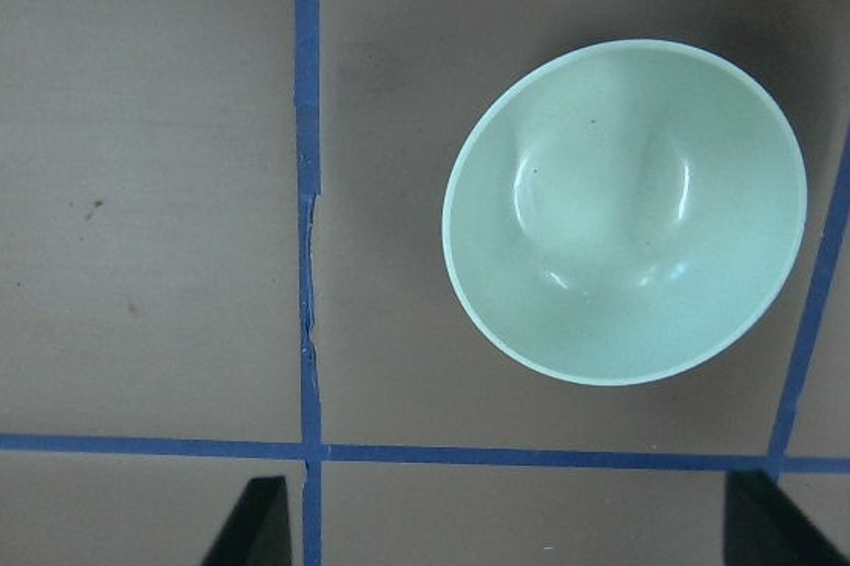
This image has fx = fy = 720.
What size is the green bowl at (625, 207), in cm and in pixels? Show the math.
Real span ≈ 13.4 cm
Edges: (443, 212), (804, 212)
Span in the image = 804 − 443 = 361 px
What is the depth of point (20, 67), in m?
0.295
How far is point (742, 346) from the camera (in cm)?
34.9
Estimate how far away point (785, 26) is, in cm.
29.5
